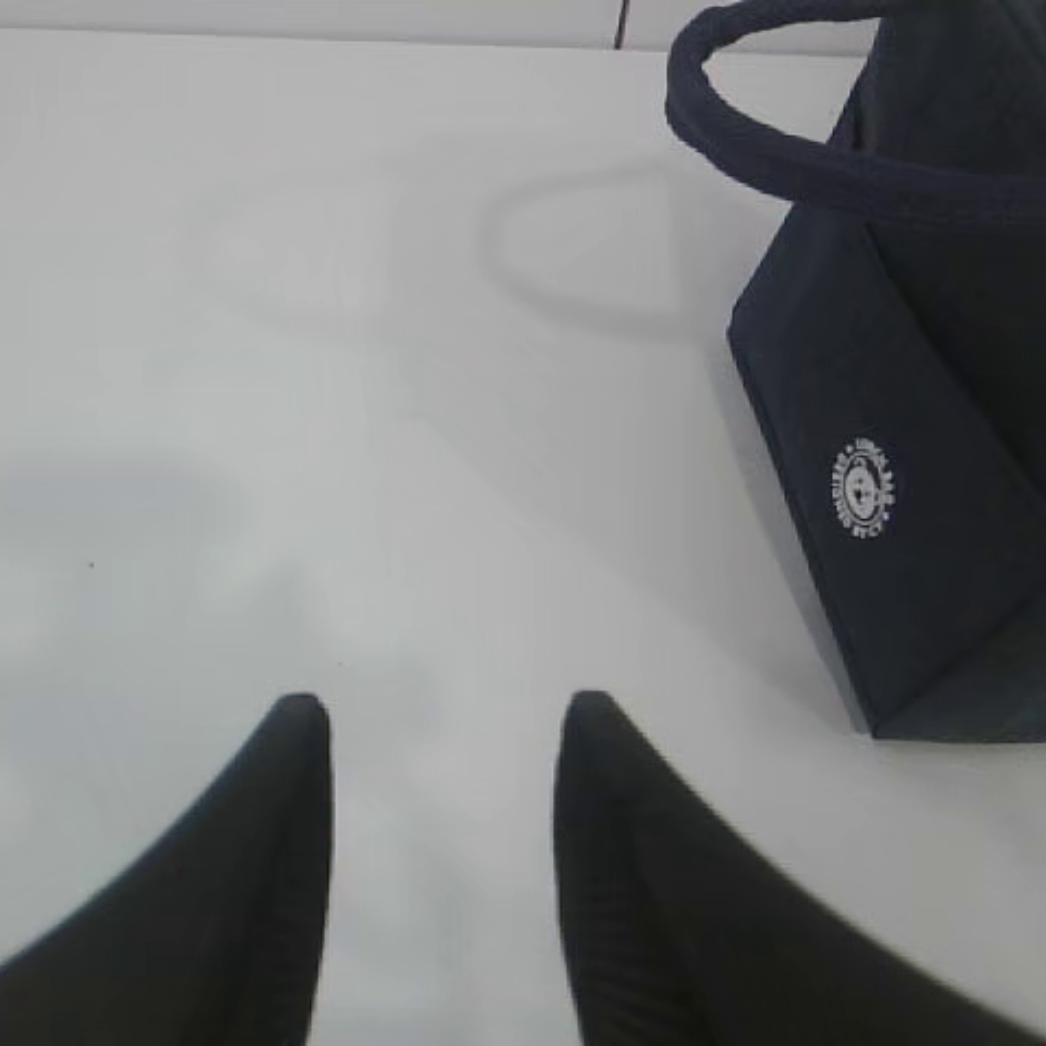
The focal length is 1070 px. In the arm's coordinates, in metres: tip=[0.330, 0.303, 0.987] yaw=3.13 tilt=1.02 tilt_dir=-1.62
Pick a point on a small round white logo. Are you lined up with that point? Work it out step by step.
Small round white logo: pixel (864, 480)
Going straight down, the gripper lands at: (388, 1041)
Offset right in the image: about 0.117 m
Offset up in the image: about 0.123 m
Image right, in the arm's axes = (cos(yaw), sin(yaw)) = (cos(3.13), sin(3.13)) = (-1.000, 0.012)
Image up, in the arm's axes = (-sin(yaw), cos(yaw)) = (-0.012, -1.000)
Move = offset right * image right + offset up * image up = 0.117 * (-1.000, 0.012) + 0.123 * (-0.012, -1.000) = (-0.118, -0.122) m
New position = tip + move = (0.330, 0.303) + (-0.118, -0.122) = (0.212, 0.181) m
Length of the move = sqrt((-0.118)^2 + (-0.122)^2) = 0.170 m
Lined up (within 0.02 m)? 0.170 >= 0.02, so no
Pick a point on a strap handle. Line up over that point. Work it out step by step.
Strap handle: pixel (781, 164)
Going straight down, the gripper lands at: (388, 1041)
Offset right in the image: about 0.073 m
Offset up in the image: about 0.147 m
Image right, in the arm's axes = (cos(yaw), sin(yaw)) = (cos(3.13), sin(3.13)) = (-1.000, 0.012)
Image up, in the arm's axes = (-sin(yaw), cos(yaw)) = (-0.012, -1.000)
Move = offset right * image right + offset up * image up = 0.073 * (-1.000, 0.012) + 0.147 * (-0.012, -1.000) = (-0.075, -0.146) m
New position = tip + move = (0.330, 0.303) + (-0.075, -0.146) = (0.255, 0.157) m
Length of the move = sqrt((-0.075)^2 + (-0.146)^2) = 0.164 m
Lined up before the move (within 0.02 m)? 0.164 >= 0.02, so no
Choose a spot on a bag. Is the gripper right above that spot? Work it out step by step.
Bag: pixel (927, 327)
Going straight down, the gripper lands at: (388, 1041)
Offset right in the image: about 0.116 m
Offset up in the image: about 0.134 m
Image right, in the arm's axes = (cos(yaw), sin(yaw)) = (cos(3.13), sin(3.13)) = (-1.000, 0.012)
Image up, in the arm's axes = (-sin(yaw), cos(yaw)) = (-0.012, -1.000)
Move = offset right * image right + offset up * image up = 0.116 * (-1.000, 0.012) + 0.134 * (-0.012, -1.000) = (-0.118, -0.133) m
New position = tip + move = (0.330, 0.303) + (-0.118, -0.133) = (0.212, 0.170) m
Length of the move = sqrt((-0.118)^2 + (-0.133)^2) = 0.178 m
Lined up (within 0.02 m)? 0.178 >= 0.02, so no
